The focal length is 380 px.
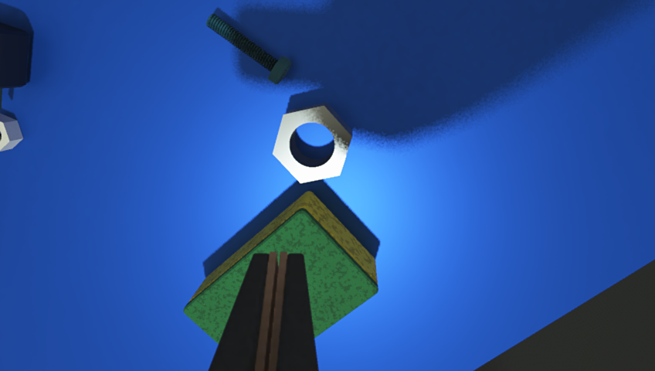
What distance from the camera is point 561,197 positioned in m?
0.226

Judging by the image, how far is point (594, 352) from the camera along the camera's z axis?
1.210 metres

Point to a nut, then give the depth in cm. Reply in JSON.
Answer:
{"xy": [297, 158], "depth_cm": 21.5}

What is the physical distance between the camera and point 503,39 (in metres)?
0.203

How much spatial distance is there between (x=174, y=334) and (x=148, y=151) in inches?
5.26

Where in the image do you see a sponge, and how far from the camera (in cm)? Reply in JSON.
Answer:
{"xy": [327, 265], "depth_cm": 20.9}

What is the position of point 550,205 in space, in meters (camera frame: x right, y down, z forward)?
(0.132, 0.012, 0.228)

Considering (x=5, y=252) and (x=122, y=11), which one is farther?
(x=5, y=252)

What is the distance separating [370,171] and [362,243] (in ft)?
0.154

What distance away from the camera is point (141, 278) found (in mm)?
263

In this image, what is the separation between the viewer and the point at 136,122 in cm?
23.1

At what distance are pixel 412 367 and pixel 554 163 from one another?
0.165m

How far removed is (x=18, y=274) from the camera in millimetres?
270

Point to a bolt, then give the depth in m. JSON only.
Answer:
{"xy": [250, 49], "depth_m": 0.203}

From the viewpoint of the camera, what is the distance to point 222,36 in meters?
0.213

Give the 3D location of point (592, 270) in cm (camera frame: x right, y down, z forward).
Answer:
(16.5, 5.3, 23.8)

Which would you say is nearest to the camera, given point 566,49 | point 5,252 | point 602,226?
point 566,49

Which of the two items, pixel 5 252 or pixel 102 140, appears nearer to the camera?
pixel 102 140

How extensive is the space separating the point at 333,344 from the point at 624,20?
0.839ft

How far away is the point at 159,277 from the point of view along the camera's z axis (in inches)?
10.31
